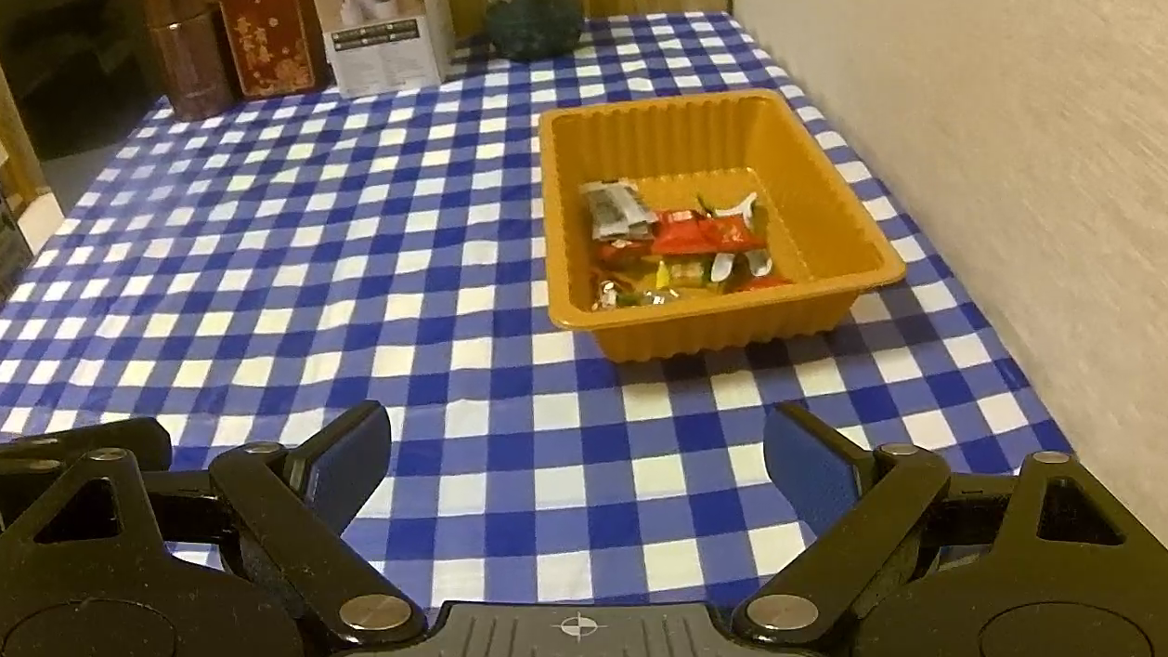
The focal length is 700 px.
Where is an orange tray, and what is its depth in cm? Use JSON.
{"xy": [716, 145], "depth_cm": 61.1}
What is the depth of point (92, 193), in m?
0.70
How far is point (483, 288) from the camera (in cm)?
52.0
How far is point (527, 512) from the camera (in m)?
0.36
